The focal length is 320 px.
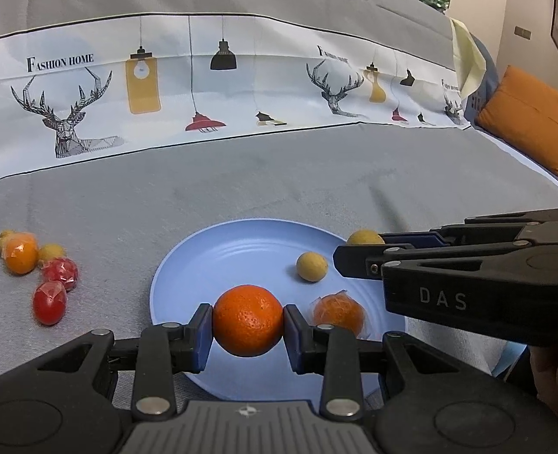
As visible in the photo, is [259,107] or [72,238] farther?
[259,107]

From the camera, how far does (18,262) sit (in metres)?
0.217

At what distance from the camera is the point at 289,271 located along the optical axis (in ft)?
0.969

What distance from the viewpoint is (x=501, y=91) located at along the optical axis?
3.836 ft

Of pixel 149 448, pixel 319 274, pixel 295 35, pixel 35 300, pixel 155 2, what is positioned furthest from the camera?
pixel 295 35

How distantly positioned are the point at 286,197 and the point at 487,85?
1.463 metres

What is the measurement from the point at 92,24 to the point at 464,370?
66.3cm

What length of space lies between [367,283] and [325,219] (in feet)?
0.389

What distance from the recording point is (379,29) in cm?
77.7

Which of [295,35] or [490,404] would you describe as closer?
[490,404]

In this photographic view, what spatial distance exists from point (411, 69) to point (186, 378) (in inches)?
41.08

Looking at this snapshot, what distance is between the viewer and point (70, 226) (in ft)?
0.974

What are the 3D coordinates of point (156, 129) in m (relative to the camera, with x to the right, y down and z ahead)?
(-0.218, -0.178, 0.536)

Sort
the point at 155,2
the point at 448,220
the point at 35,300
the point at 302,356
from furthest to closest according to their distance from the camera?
the point at 155,2
the point at 448,220
the point at 35,300
the point at 302,356

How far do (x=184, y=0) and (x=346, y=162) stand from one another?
444 millimetres

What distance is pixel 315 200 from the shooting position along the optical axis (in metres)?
0.417

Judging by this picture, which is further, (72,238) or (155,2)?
(155,2)

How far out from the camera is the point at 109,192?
362 millimetres

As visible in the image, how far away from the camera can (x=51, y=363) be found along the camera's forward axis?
0.065m

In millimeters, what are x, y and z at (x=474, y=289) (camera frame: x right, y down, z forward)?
(62, 19, 86)

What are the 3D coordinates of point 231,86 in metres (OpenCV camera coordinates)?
(-0.095, -0.292, 0.624)

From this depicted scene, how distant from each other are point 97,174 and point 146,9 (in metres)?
0.349

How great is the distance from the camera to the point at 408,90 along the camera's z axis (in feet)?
2.982
